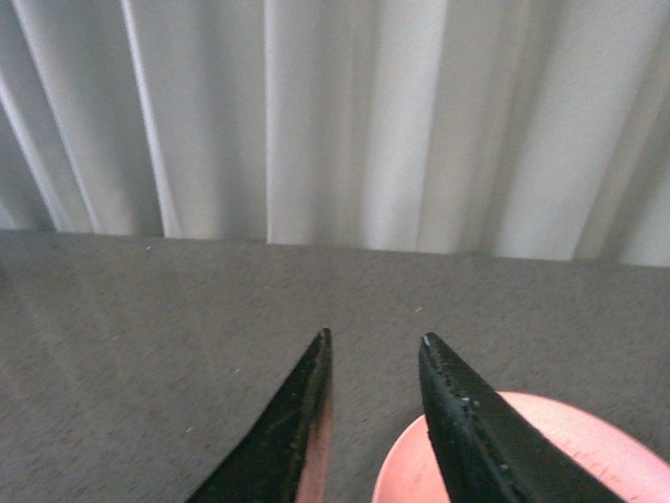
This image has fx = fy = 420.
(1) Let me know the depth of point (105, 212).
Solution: 0.599 meters
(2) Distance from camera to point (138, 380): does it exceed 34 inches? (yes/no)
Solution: no
